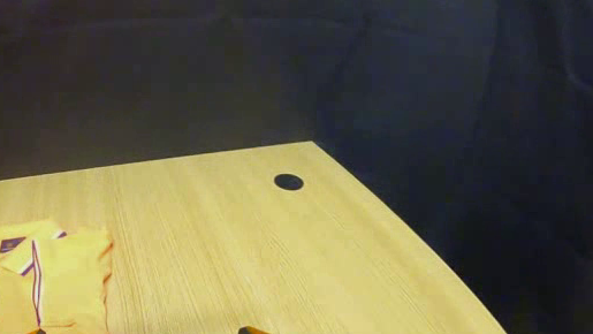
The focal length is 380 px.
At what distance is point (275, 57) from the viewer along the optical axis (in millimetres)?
646

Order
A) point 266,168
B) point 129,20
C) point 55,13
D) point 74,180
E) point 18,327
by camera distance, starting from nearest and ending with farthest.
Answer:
1. point 18,327
2. point 55,13
3. point 129,20
4. point 74,180
5. point 266,168

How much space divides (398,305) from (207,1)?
1.814 ft

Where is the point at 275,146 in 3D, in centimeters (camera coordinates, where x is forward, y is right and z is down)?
(79.7, -4.3, -4.8)

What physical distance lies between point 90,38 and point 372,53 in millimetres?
539

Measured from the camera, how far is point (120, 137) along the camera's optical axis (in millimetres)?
602

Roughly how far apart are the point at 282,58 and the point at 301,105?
5.00 inches

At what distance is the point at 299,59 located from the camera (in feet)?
2.207

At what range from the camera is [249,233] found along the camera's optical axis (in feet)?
1.720

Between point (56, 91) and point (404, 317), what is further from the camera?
point (56, 91)

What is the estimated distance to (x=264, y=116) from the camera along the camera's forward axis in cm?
72.6

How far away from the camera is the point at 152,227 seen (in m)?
0.499

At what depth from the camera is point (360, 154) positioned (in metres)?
0.924

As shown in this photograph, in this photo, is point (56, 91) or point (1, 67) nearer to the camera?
point (1, 67)

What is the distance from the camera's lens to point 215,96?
0.643 meters

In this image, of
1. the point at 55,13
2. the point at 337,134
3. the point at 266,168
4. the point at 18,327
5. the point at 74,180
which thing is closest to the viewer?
the point at 18,327

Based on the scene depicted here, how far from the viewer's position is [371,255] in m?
0.521

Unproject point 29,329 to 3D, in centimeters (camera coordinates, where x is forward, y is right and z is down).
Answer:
(27.8, -26.0, 20.0)

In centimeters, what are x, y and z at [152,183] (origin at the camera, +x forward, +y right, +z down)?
(60.2, -24.6, 3.2)

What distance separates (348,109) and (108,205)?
21.35 inches

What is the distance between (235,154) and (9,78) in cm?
45.8

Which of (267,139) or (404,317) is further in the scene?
(267,139)

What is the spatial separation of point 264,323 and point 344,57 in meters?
0.561
